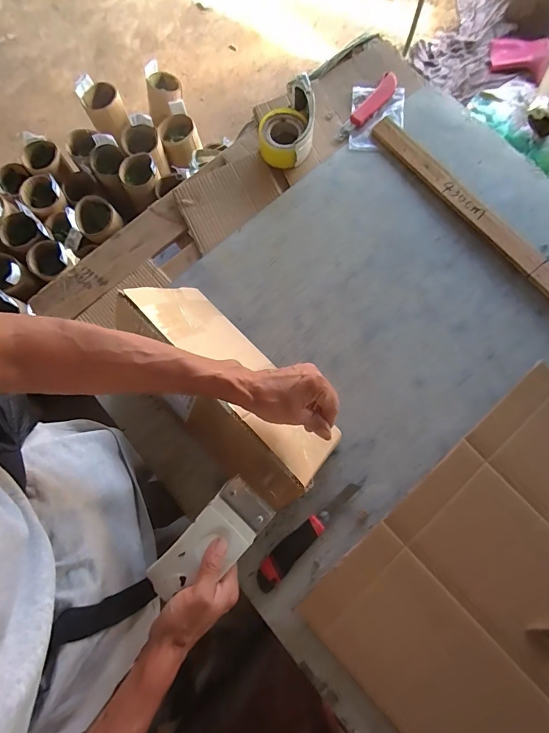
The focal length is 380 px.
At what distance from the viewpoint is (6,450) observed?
1.377 ft

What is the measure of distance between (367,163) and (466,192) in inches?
7.87

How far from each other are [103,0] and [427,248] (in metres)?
2.167

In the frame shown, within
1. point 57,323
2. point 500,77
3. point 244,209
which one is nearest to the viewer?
point 57,323

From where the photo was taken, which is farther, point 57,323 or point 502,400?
point 502,400

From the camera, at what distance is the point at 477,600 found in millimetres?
602

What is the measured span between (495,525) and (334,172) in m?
0.708

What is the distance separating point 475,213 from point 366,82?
0.365 m

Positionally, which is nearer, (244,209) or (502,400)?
(502,400)

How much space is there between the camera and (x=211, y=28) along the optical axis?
1739mm

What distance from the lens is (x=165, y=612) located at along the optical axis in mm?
393

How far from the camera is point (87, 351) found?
0.364 metres

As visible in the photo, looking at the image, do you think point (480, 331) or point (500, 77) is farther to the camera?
point (500, 77)

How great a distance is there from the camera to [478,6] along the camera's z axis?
171.3 centimetres

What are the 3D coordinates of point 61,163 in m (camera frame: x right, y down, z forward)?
(-0.718, -0.682, 1.273)

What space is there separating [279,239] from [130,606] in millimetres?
627

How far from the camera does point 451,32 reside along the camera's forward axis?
1.714 meters

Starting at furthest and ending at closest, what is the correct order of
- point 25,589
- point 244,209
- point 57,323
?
point 244,209 → point 57,323 → point 25,589

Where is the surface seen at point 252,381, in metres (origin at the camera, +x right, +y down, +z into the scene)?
(-0.025, 0.018, 0.435)

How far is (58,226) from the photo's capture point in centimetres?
128.2

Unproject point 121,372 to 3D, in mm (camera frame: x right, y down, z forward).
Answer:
(-155, 6, 384)

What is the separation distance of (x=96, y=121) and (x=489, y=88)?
1614mm

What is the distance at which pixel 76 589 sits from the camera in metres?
0.365
